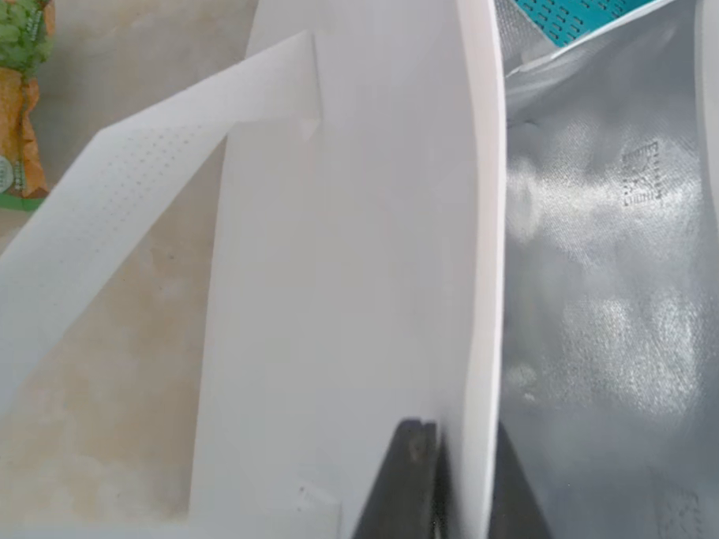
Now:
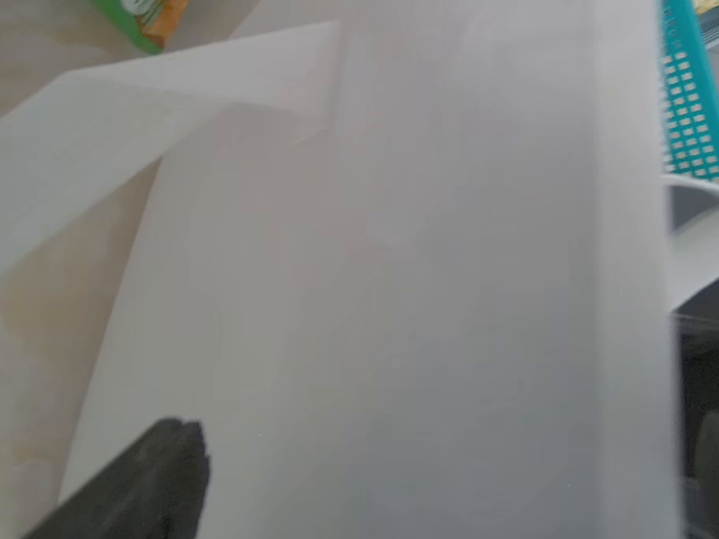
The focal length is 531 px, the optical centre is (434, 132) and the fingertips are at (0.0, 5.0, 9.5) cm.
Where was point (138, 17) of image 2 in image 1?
[9, 190]
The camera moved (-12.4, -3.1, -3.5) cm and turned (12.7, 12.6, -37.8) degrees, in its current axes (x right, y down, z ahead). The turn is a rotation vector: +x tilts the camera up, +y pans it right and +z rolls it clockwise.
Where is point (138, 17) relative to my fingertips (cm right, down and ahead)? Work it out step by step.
Match in image 1: (9, 190)
Lens distortion: small
Without the rotation = (9, 190) rotated by (-12.7, -12.6, 37.8) degrees = (-182, -52)
Shift in x = -182 − 138 = -320 px
Pixels from centre = -182 − 434 = -616 px
Depth = (focal length × move right − pixels from centre × move ahead) ÷ shift = (531 × (-12.4) − (-616) × (-3.5)) ÷ (-320) = (-6584.4 − 2156) ÷ (-320) = -8740.4 ÷ (-320) = 27.3 cm
Right of the camera ≈ -15.3 cm
Down from the camera ≈ -5.5 cm
Offset = (right, down, depth) − fingertips = (-15.3, -5.5, 27.3) − (0.0, 5.0, 9.5) = (-15.3, -10.5, 17.8) cm
Between the fingers? no
